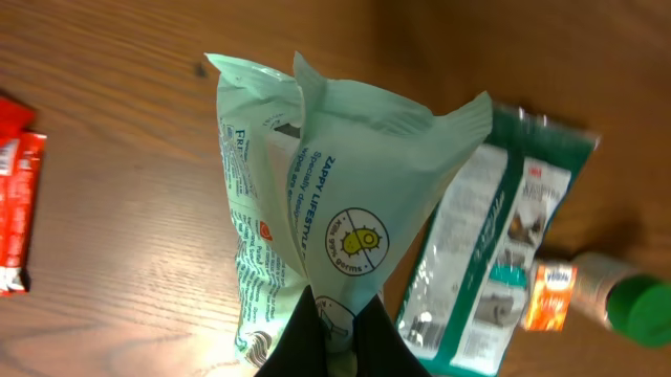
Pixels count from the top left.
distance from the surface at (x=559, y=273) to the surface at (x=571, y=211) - 0.075 m
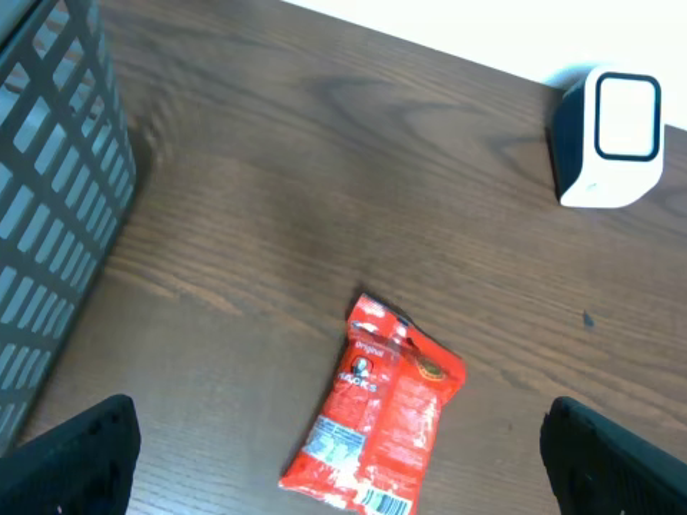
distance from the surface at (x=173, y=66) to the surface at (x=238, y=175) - 0.139 m
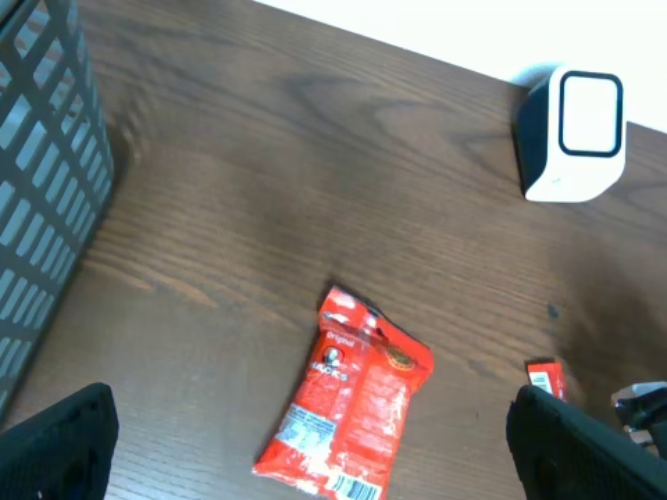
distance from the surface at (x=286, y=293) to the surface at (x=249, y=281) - 0.037 m
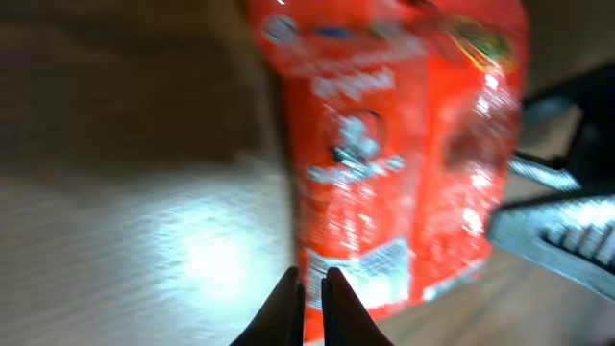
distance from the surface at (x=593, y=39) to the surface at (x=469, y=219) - 0.140 m
